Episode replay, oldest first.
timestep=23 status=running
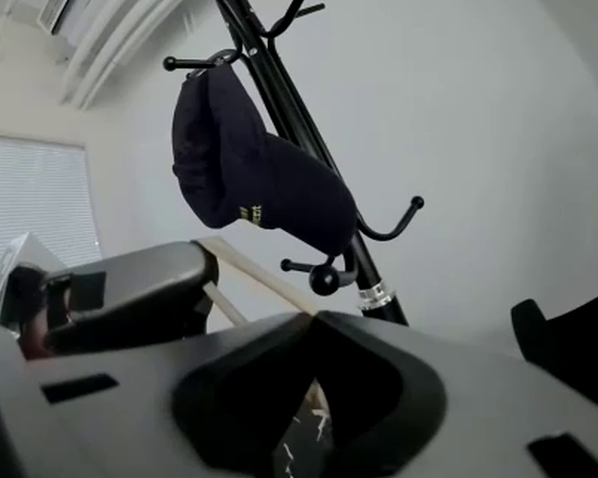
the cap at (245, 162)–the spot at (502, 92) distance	102 centimetres
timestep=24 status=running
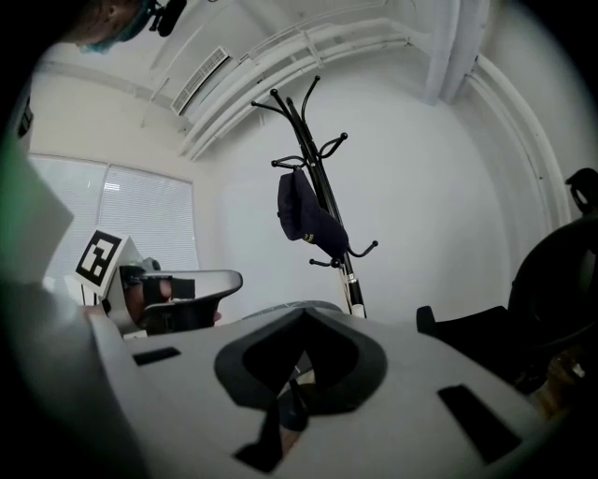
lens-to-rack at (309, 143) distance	42 centimetres
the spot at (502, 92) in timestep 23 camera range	56 centimetres
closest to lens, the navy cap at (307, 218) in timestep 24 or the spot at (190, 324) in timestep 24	The spot at (190, 324) in timestep 24
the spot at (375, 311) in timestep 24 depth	88 centimetres
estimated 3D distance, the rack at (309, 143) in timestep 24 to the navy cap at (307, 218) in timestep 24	27 centimetres
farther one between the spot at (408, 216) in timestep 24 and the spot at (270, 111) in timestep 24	The spot at (270, 111) in timestep 24
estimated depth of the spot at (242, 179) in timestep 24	150 centimetres
